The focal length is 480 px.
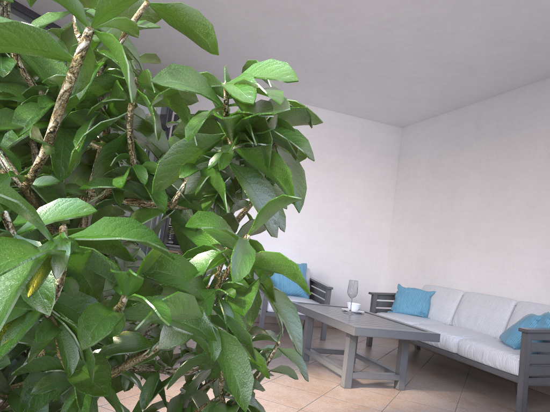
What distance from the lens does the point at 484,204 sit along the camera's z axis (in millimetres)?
5107

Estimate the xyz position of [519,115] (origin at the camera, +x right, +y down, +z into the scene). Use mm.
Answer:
(2486, -925, 4841)

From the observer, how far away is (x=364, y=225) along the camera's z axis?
6564 mm

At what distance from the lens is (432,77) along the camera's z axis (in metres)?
4.93

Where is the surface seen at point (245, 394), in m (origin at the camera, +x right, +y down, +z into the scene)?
(-0.02, 0.11, 0.28)

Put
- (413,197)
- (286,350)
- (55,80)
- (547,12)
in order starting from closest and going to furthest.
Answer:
(55,80), (286,350), (547,12), (413,197)

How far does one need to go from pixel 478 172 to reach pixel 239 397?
5.50 m

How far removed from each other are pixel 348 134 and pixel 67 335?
6.49 meters

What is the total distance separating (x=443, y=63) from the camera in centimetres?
455

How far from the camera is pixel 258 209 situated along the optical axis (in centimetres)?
32

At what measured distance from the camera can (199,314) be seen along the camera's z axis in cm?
25

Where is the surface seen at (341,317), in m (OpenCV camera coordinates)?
(0.52, 0.87, 3.70)

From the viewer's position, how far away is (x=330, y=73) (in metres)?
5.18

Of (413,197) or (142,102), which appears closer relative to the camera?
(142,102)

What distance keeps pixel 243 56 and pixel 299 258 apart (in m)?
2.64

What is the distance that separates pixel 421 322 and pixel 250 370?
4904mm

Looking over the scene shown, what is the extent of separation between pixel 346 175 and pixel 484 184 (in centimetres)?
188

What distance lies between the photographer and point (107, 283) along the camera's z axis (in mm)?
351

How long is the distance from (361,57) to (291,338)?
4.70 metres

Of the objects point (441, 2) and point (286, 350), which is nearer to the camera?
point (286, 350)

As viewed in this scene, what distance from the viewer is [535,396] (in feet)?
13.0

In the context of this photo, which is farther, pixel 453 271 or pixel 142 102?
pixel 453 271

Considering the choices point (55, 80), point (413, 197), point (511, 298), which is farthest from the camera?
point (413, 197)
